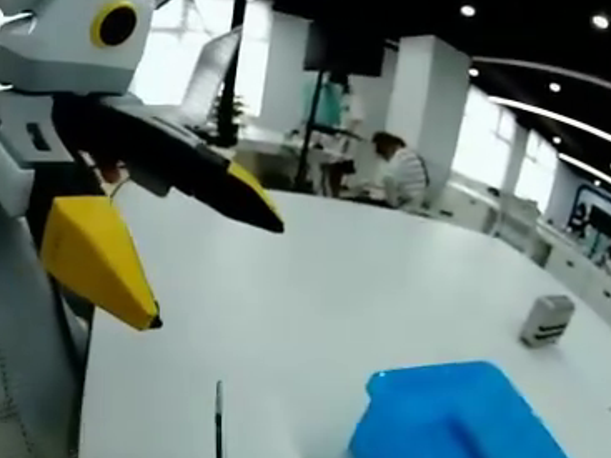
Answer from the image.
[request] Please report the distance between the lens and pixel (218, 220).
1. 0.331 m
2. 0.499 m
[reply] 2
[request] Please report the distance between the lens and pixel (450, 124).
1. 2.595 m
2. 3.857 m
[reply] 2
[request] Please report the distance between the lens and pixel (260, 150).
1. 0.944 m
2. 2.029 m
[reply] 2
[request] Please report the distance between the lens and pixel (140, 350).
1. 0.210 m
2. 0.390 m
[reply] 1
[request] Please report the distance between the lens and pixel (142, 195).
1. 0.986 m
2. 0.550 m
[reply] 2
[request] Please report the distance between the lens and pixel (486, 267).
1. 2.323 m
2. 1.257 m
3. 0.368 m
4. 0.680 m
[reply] 4
